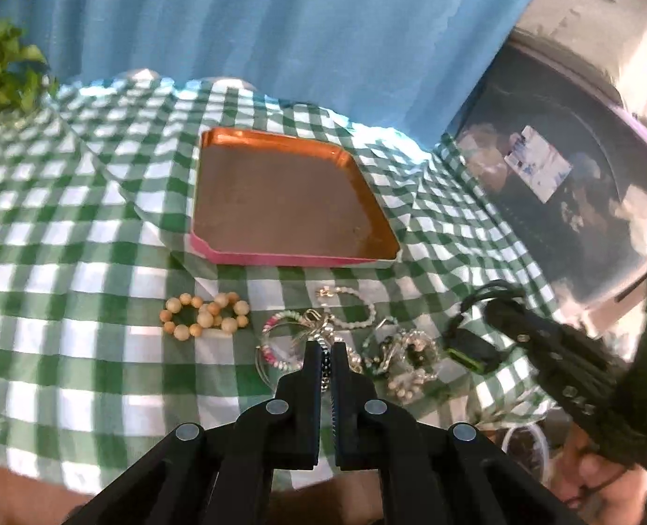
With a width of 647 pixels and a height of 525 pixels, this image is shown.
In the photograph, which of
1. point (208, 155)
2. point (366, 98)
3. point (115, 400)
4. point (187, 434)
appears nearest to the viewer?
point (187, 434)

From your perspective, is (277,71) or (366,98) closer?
(277,71)

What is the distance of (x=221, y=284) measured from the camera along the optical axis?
0.246 m

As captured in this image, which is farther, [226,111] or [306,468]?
[226,111]

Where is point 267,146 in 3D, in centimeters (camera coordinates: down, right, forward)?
(-18.4, -8.8, 42.6)

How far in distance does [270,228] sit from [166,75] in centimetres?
45.1

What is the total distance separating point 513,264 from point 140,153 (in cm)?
68.3

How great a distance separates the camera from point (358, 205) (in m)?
0.410

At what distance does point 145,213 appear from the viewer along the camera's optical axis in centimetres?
25.4

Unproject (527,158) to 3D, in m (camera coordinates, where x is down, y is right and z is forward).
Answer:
(-0.235, 0.448, 0.489)

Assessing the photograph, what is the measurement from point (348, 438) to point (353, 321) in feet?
0.717

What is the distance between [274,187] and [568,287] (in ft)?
1.889

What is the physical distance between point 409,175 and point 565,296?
0.417 metres

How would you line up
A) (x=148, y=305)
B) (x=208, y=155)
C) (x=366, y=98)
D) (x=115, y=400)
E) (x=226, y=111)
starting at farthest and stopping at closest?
(x=366, y=98) > (x=226, y=111) > (x=208, y=155) > (x=148, y=305) > (x=115, y=400)

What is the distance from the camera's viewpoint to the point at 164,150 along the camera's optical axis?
12.72 inches

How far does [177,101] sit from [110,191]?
0.281m

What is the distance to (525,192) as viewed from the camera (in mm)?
505

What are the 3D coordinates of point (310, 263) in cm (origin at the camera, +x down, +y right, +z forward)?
(0.1, -1.3, 29.6)

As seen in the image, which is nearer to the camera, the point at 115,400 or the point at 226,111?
the point at 115,400

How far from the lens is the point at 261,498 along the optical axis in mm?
44

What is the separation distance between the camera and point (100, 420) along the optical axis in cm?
13.5

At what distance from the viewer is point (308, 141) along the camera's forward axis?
451 mm

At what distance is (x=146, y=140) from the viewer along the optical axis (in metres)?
0.326
